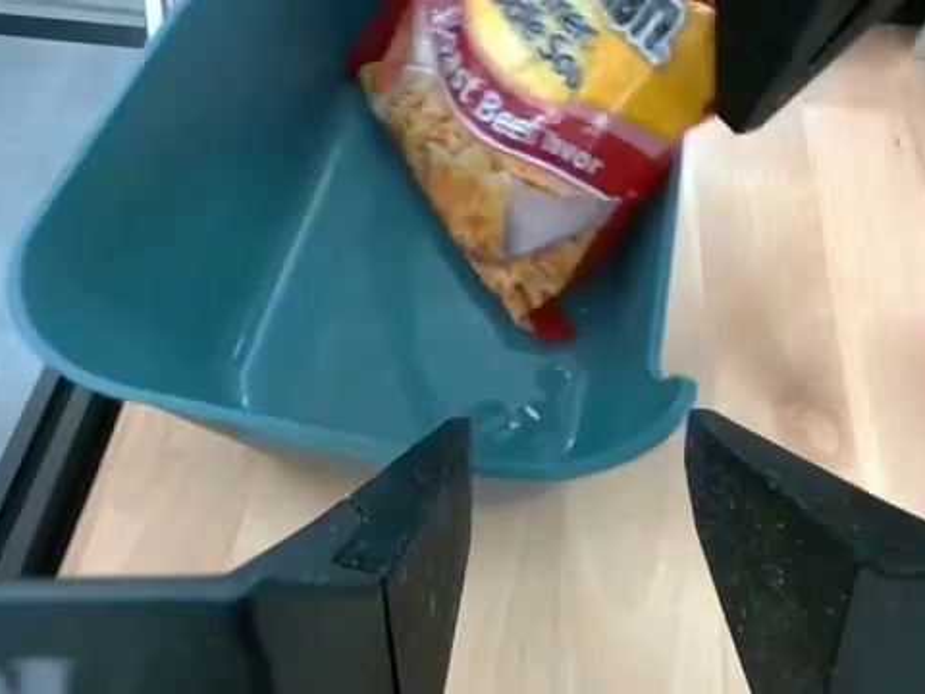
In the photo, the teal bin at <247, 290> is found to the left of the gripper.
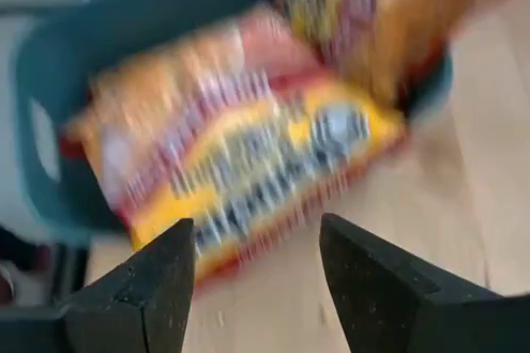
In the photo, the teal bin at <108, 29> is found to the left of the gripper.
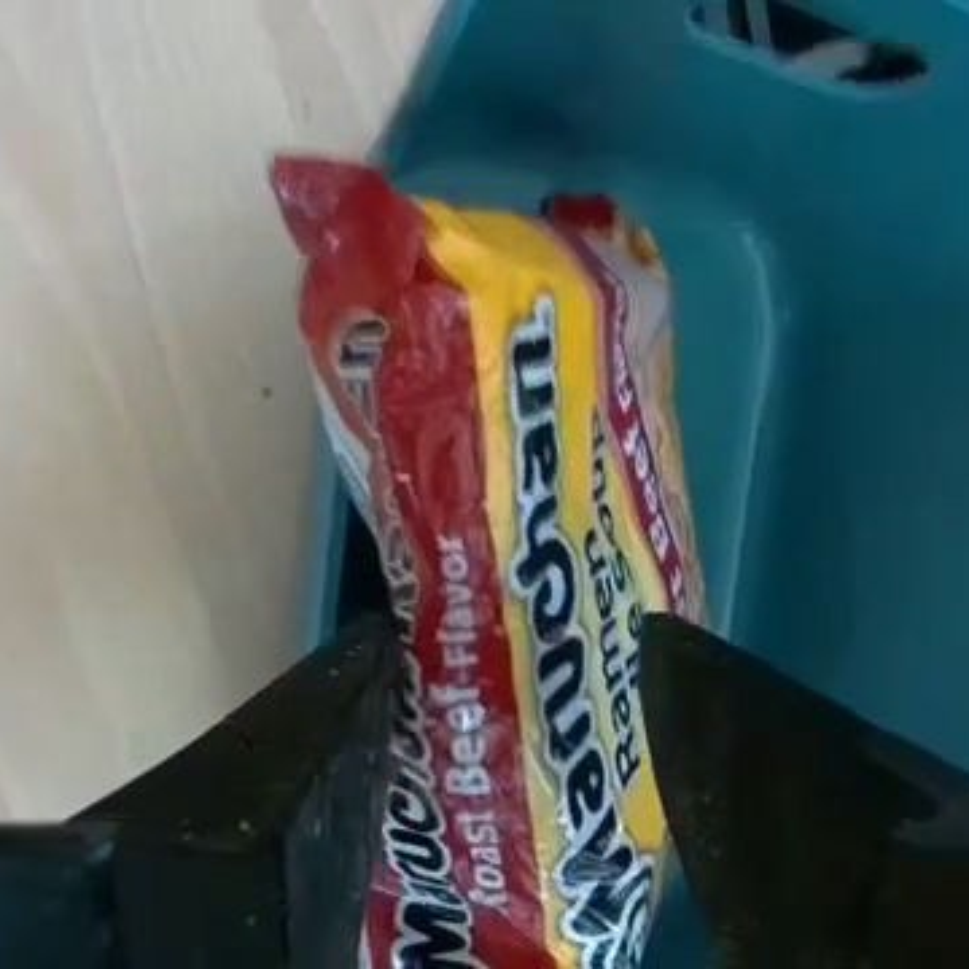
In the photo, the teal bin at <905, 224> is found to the right of the gripper.
